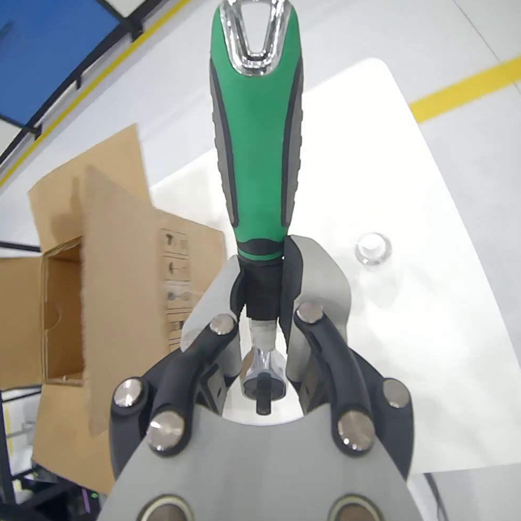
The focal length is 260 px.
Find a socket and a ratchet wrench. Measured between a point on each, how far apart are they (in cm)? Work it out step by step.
Socket: pixel (374, 247), depth ~ 27.4 cm
Ratchet wrench: pixel (257, 140), depth ~ 7.8 cm
Offset in the image plane ~ 11.8 cm
Depth offset = 27.4 - 7.8 = 19.6 cm
Straight-line distance = sqrt(offset in the image plane**2 + depth offset**2) = sqrt(11.8**2 + 19.6**2) = 22.9 cm
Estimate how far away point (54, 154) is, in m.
2.108
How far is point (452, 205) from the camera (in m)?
0.333
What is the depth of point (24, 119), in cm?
210.2
